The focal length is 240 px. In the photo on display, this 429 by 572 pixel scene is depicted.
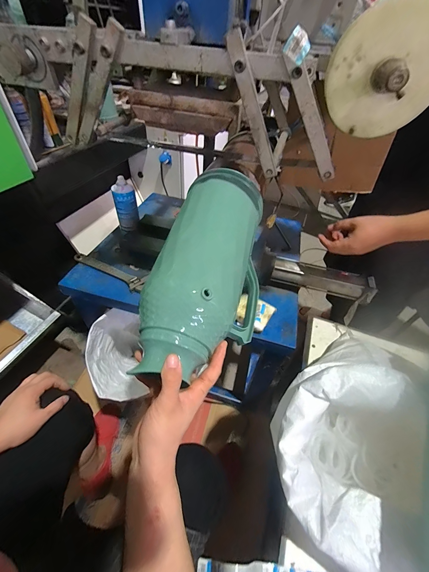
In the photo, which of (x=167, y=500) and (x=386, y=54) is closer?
(x=167, y=500)

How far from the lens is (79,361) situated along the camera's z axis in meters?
1.08

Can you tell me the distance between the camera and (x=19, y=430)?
16.65 inches

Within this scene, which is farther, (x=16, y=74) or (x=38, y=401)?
(x=38, y=401)

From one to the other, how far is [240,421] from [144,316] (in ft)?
2.55

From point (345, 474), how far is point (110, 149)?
128.2 cm

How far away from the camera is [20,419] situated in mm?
429

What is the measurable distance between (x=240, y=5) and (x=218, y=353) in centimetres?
52.3

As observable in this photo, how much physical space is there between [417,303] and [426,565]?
68.6 centimetres

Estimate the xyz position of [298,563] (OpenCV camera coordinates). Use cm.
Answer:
(13.3, 44.1, 38.6)

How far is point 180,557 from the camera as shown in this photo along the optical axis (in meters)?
0.26

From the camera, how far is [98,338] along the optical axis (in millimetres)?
778

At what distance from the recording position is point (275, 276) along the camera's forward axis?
679 mm

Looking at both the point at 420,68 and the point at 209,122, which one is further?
the point at 209,122

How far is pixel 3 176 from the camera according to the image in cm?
66.8

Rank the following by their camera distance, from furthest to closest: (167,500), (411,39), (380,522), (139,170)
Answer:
(139,170) > (380,522) > (411,39) > (167,500)

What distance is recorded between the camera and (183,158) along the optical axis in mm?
1273

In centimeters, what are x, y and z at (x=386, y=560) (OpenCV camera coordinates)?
(22.6, 35.9, 31.9)

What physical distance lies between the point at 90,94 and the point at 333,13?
0.56m

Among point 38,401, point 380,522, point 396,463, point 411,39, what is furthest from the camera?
point 38,401

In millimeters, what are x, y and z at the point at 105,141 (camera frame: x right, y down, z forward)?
(-453, -599, 1010)

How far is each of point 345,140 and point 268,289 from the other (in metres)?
0.39

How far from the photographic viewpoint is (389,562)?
12.43 inches
